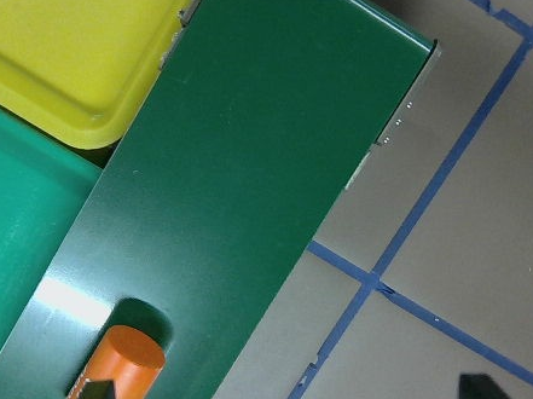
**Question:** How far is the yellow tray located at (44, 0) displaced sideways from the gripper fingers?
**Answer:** 16cm to the left to line up with the yellow tray located at (44, 0).

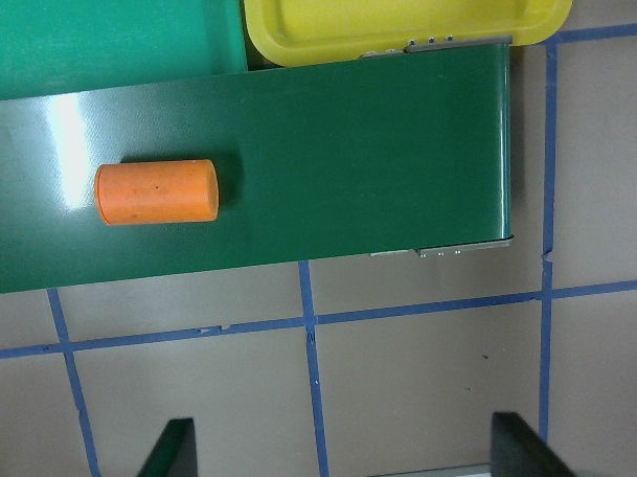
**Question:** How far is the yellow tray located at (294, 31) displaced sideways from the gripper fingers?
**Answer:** 2cm to the left to line up with the yellow tray located at (294, 31).

